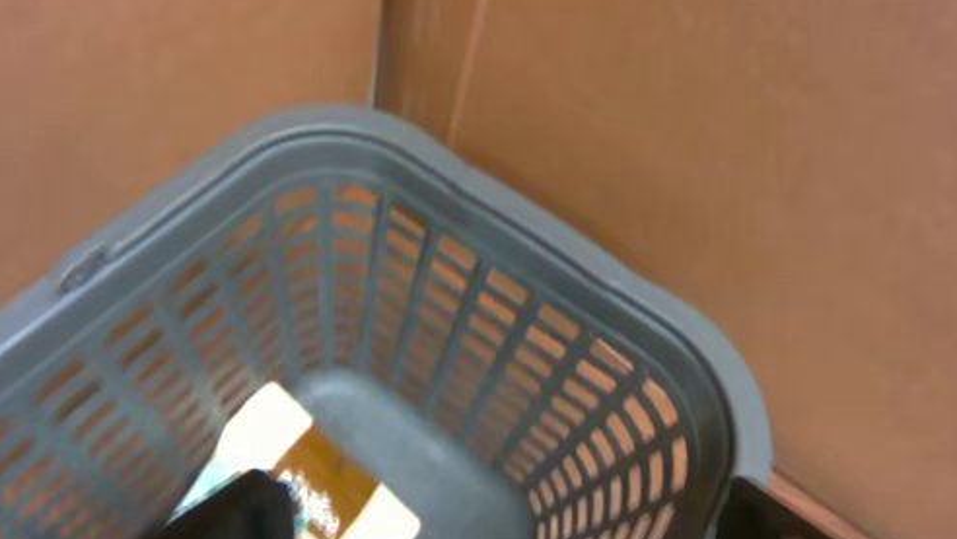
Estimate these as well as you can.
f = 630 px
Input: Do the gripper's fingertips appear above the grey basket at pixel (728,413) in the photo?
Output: No.
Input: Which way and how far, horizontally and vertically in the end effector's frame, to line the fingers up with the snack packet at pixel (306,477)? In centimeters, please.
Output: 13.4 cm to the left and 24.6 cm down.
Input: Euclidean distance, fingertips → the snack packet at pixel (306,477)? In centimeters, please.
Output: 38.5 cm.
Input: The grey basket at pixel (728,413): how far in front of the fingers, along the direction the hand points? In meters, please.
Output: 0.167 m.
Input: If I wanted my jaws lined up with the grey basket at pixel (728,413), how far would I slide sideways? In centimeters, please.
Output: 10.8 cm to the right.
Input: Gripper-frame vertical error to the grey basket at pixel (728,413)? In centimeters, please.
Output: 11.3 cm down.
